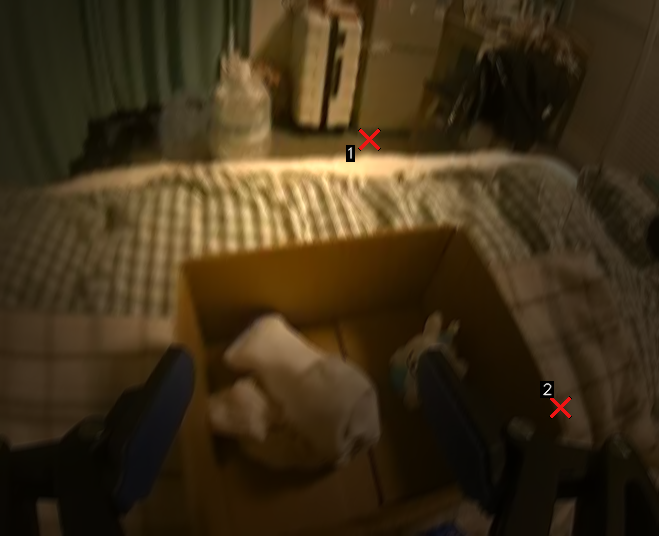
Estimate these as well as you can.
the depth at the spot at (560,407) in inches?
11.3
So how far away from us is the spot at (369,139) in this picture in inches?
75.1
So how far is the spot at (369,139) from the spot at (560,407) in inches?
71.2
